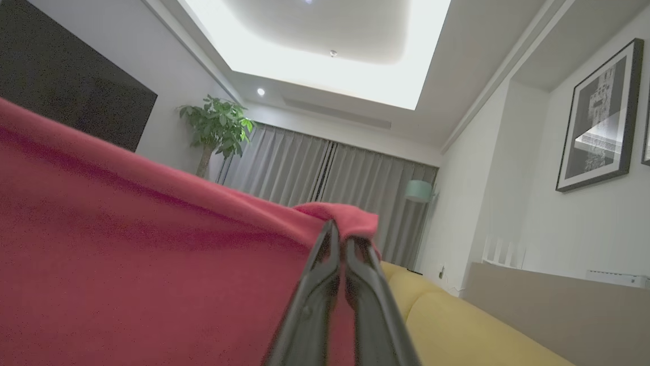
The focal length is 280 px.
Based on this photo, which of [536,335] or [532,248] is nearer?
[536,335]

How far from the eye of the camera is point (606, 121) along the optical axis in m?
1.14

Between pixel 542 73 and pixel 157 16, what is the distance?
10.153 feet

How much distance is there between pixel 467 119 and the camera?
270.9cm

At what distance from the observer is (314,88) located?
3.40 meters

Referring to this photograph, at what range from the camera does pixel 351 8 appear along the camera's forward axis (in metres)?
2.26

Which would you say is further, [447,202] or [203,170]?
[203,170]

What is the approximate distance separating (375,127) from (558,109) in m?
2.36

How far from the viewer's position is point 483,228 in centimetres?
167.6

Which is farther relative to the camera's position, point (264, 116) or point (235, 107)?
point (264, 116)

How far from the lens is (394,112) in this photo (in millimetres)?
3309

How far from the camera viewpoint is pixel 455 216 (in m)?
2.24

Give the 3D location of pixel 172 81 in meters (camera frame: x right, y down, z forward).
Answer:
(-1.542, -1.021, 2.972)

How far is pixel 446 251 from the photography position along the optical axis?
2.18 m

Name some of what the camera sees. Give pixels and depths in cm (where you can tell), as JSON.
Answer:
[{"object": "yellow sofa", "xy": [488, 342], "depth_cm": 65.2}, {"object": "garment", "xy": [118, 263]}]

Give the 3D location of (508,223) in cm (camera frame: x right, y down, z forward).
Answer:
(114.5, 24.7, 165.5)

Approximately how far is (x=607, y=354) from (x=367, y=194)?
3.25 meters

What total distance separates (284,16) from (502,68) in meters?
1.87
